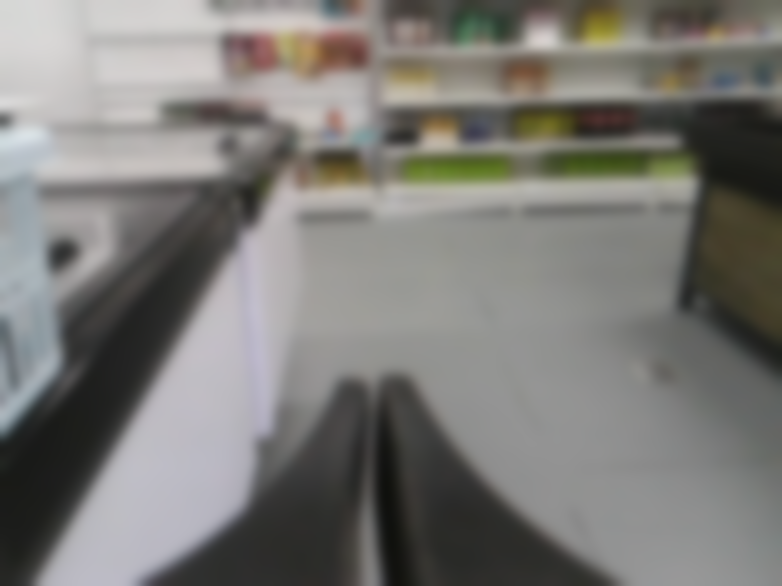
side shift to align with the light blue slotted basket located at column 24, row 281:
193 millimeters to the left
